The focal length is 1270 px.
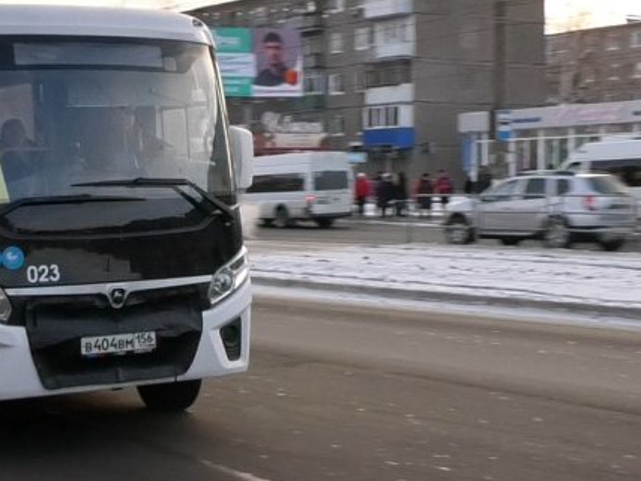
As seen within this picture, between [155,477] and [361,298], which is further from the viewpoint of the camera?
[361,298]

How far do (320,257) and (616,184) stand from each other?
26.7 feet

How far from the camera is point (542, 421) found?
357 inches

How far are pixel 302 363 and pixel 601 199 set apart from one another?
1927cm

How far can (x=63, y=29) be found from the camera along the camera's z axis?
7.99 meters

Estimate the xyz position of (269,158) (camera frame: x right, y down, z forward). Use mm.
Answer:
(-1775, -2770, 43211)

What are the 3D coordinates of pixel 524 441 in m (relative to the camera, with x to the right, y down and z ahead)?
(1.30, 1.30, 8.39)

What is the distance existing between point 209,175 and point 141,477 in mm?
2118

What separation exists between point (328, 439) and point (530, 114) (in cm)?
5650

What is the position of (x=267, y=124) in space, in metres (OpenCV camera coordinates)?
(-3.34, -7.20, 79.05)

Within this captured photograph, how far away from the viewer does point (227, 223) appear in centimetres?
826

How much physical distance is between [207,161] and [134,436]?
6.20 ft

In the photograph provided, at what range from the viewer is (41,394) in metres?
7.49

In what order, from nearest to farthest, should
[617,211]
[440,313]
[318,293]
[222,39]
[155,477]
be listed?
[155,477] < [440,313] < [318,293] < [617,211] < [222,39]

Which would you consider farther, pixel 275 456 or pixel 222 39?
pixel 222 39

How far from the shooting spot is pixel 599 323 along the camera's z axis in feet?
51.6

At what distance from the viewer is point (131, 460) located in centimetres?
765

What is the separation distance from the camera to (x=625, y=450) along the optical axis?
817 centimetres

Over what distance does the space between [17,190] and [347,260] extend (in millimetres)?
18392

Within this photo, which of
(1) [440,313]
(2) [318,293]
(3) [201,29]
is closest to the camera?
(3) [201,29]

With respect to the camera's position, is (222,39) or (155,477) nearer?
(155,477)

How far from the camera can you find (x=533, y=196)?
104 feet

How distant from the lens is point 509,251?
2794 cm
